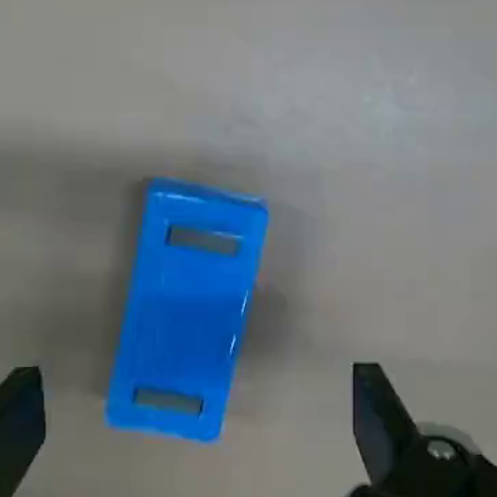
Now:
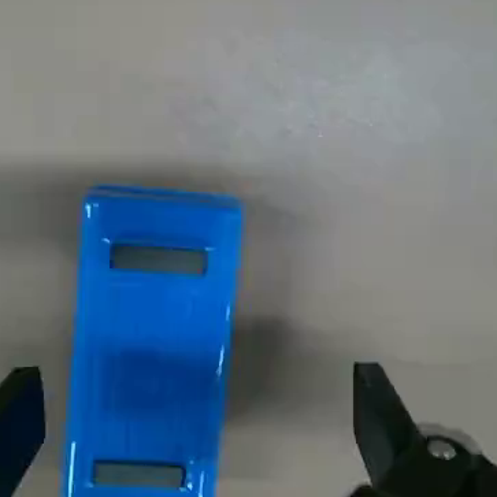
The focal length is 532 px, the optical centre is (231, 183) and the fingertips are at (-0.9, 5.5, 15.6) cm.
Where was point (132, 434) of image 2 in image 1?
[165, 373]
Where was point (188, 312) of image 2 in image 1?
[220, 284]
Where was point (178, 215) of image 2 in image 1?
[221, 210]
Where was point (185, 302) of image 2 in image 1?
[218, 276]
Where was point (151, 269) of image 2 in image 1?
[195, 247]
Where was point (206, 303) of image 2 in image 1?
[234, 279]
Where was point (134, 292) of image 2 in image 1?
[181, 265]
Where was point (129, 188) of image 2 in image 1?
[178, 182]
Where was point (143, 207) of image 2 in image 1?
[194, 201]
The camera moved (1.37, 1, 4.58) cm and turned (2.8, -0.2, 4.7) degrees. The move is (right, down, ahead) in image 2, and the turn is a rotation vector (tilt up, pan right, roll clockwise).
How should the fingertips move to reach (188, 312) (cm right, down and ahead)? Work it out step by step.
Match in image 1: (220, 284)
Lens distortion: small
Corrected for the turn = (220, 284) rotated by (-2.8, 0.2, -4.7) degrees = (231, 312)
Shift in x = 231 − 188 = 43 px
Pixels from centre = 231 − 231 = 0 px
Depth = (focal length × move right − pixels from centre × move ahead) / shift = (532 × 1.37 − 0 × 4.58) / 43 = (728.84 − 0) / 43 = 728.84 / 43 = 16.9 cm
Right of the camera = (x − centre x) × depth / focal length = (188 − 231) × 16.9 / 532 = -1.4 cm
Down from the camera = (y − centre y) × depth / focal length = (312 − 183) × 16.9 / 532 = 4.1 cm
From the fingertips = (right, down, depth) − fingertips = (-1.4, 4.1, 16.9) − (-0.9, 5.5, 15.6) = (-0.5, -1.4, 1.3) cm
If I closed now, would that point be between the fingertips? no
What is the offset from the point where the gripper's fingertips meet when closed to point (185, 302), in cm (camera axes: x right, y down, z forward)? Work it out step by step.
Match in image 1: (218, 276)
Lens distortion: small
Corrected for the turn = (218, 276) rotated by (-2.8, 0.2, -4.7) degrees = (229, 304)
Shift in x = 229 − 185 = 44 px
Pixels from centre = 229 − 231 = -2 px
Depth = (focal length × move right − pixels from centre × move ahead) / shift = (532 × 1.37 − (-2) × 4.58) / 44 = (728.84 − (-9.16)) / 44 = 738 / 44 = 16.8 cm
Right of the camera = (x − centre x) × depth / focal length = (185 − 231) × 16.8 / 532 = -1.5 cm
Down from the camera = (y − centre y) × depth / focal length = (302 − 183) × 16.8 / 532 = 3.8 cm
From the fingertips = (right, down, depth) − fingertips = (-1.5, 3.8, 16.8) − (-0.9, 5.5, 15.6) = (-0.6, -1.7, 1.2) cm
If I closed now, would that point be between the fingertips? maybe
